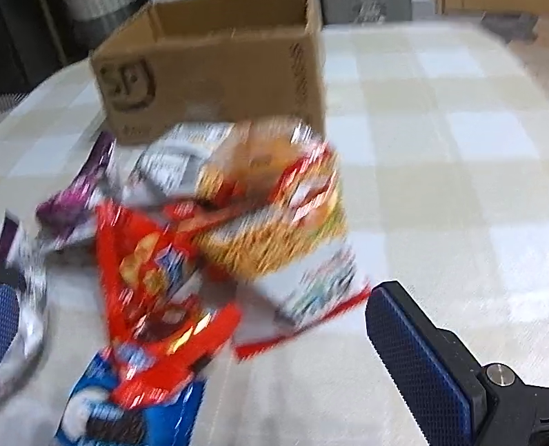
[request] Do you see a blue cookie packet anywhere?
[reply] Yes.
